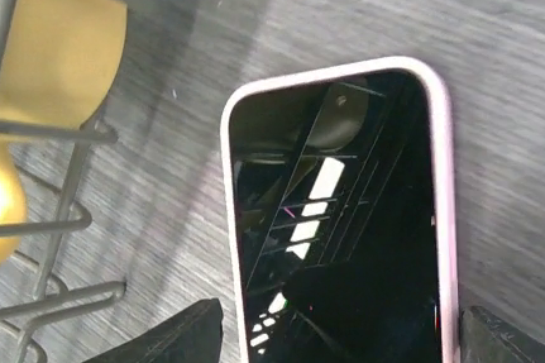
- the yellow mug vs the phone located at (x=338, y=152) gripper proximity: The phone.
